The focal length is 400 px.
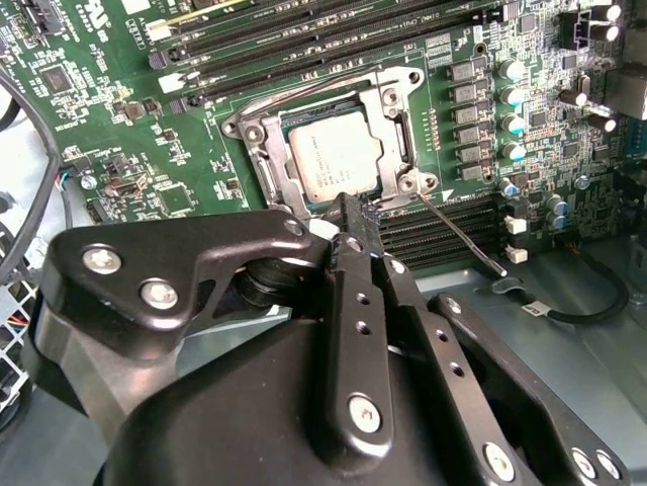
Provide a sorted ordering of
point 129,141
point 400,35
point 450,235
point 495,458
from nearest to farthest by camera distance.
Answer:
point 495,458 → point 400,35 → point 129,141 → point 450,235

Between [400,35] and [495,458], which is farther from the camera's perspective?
[400,35]

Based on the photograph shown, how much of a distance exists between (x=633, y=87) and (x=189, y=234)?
0.200 meters

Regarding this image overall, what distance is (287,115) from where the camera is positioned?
198 millimetres

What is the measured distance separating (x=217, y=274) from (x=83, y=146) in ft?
0.540

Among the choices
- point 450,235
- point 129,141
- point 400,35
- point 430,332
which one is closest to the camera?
point 430,332

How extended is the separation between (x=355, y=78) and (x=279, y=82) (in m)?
0.036

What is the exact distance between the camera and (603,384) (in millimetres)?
169

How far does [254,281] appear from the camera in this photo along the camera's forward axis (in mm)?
110

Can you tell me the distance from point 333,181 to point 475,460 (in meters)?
0.163

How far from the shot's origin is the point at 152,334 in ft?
0.220

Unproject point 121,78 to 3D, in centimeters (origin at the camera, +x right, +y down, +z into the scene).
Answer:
(-9.8, -7.9, 19.3)

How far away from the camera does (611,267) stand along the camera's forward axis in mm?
215

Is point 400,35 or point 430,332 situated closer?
point 430,332

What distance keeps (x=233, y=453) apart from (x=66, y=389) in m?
0.041

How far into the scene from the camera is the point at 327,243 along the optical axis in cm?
13.1

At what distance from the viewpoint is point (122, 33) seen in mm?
183

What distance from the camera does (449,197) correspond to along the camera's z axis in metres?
0.224

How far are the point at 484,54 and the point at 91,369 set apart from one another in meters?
0.199

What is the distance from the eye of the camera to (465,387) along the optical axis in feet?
0.262

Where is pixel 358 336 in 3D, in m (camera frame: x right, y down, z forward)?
(0.007, 0.020, 0.082)

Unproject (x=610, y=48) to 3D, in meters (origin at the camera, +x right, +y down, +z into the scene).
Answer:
(0.134, -0.090, 0.185)

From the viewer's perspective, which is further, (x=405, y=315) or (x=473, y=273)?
(x=473, y=273)
